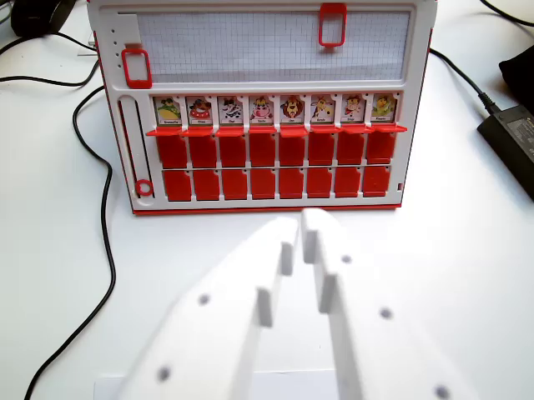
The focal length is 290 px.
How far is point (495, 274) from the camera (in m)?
0.30
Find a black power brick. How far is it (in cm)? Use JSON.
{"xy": [506, 129], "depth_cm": 36.1}
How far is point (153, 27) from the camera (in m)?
0.26
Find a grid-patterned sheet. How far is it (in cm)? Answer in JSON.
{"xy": [192, 46], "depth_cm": 26.9}
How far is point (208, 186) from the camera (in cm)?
31.9
